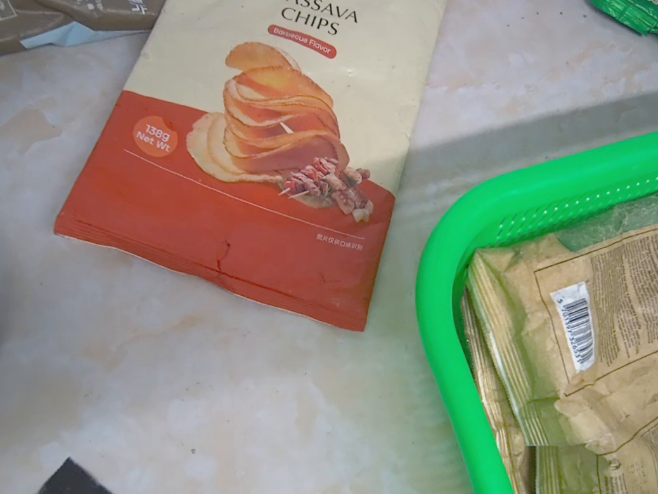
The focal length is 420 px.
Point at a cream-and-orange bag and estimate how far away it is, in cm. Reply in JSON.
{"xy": [243, 171], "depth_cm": 27.6}
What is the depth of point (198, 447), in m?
0.25
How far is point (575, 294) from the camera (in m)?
0.23
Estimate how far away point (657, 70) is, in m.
0.37
